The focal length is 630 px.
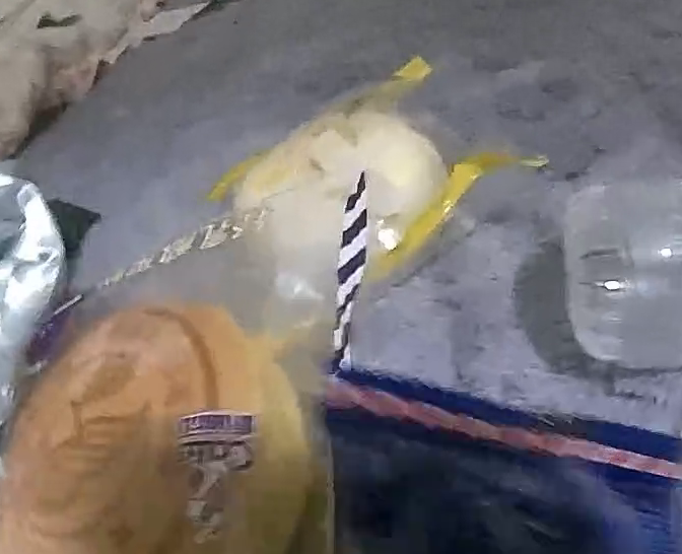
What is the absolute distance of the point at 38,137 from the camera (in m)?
0.541

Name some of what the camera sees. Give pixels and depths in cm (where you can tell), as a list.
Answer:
- clear wrapper (146, 470)
- yellow-edged bag (348, 175): 16.7 cm

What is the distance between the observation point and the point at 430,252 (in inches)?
6.78

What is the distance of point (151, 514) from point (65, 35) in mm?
646

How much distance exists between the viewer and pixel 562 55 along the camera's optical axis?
25.8cm

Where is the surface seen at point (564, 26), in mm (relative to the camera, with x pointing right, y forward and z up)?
(102, 284, 131)

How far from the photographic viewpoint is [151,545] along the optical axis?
10.7 cm

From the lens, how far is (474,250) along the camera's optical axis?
169 millimetres

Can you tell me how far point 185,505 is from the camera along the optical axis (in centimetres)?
10.9

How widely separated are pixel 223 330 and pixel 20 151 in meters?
0.503

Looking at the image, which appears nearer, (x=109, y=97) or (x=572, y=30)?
(x=572, y=30)

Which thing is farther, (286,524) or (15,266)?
(15,266)

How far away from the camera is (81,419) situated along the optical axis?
132 millimetres

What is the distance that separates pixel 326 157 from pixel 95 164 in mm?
249

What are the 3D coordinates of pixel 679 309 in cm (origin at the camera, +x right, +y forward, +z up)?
(6.8, 11.5, -0.4)

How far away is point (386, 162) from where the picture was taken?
0.554ft

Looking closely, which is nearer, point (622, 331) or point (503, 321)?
point (622, 331)

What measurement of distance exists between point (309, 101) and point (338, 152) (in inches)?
5.42
